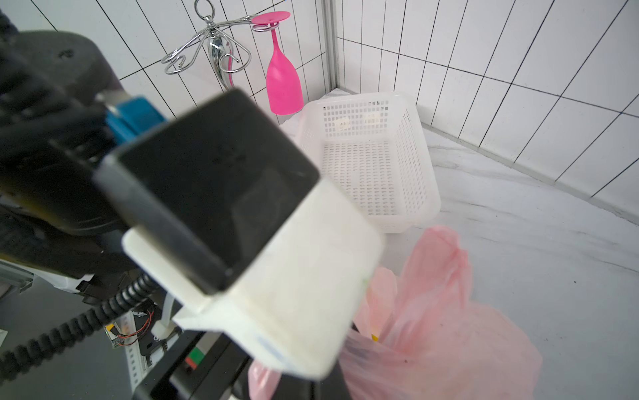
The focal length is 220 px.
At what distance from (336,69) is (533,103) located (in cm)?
58.0

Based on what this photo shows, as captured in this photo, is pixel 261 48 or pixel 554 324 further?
pixel 261 48

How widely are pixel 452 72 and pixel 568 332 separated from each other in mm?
496

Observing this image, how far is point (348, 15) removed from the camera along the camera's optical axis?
663 millimetres

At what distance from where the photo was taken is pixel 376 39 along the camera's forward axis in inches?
24.85

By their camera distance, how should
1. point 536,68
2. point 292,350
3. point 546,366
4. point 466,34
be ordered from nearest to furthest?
1. point 292,350
2. point 546,366
3. point 536,68
4. point 466,34

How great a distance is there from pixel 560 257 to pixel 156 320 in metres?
0.73

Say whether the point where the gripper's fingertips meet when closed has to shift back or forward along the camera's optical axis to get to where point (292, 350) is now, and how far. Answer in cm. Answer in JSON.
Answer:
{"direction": "back", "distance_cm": 4.6}

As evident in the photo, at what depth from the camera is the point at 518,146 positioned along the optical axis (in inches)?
19.08

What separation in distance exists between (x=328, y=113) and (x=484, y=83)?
1.133ft

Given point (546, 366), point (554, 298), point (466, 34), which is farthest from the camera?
point (466, 34)

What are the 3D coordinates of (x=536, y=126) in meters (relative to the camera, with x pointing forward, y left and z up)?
(0.441, -0.449, 0.136)

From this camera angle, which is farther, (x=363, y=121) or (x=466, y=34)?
(x=363, y=121)

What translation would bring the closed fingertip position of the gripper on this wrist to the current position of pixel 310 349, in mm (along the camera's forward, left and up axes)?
(-45, 1, 19)

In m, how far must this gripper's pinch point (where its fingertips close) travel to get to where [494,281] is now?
0.42

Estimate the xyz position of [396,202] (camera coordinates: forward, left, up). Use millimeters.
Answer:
(492, -189, -6)

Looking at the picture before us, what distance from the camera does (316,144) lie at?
23.47 inches

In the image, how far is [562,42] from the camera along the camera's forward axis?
36.0 centimetres

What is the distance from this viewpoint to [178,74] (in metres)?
0.52

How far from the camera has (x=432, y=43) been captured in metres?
0.52

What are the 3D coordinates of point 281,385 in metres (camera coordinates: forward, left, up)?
(0.060, 0.008, -0.047)

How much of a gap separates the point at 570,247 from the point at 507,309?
0.17 m

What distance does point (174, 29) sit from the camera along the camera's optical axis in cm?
48.3

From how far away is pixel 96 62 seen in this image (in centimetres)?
8.5

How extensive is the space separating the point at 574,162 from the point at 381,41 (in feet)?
1.64

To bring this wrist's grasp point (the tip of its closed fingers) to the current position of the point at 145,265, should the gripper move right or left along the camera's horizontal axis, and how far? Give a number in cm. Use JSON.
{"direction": "left", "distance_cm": 4.4}
